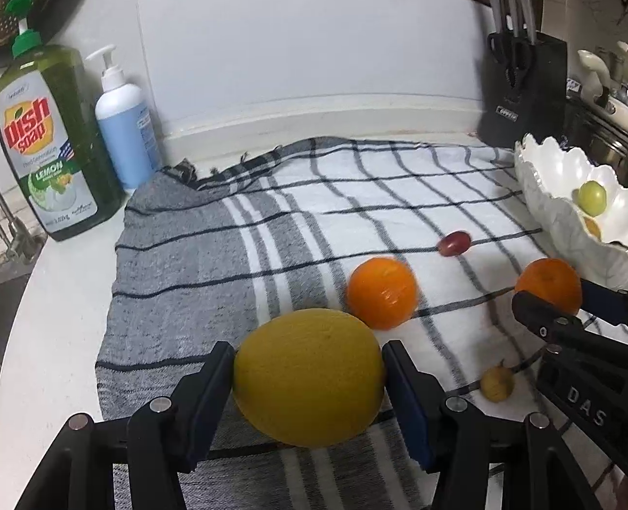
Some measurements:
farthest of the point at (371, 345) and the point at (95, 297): The point at (95, 297)
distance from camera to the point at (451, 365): 16.8 centimetres
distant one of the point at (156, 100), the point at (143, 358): The point at (156, 100)
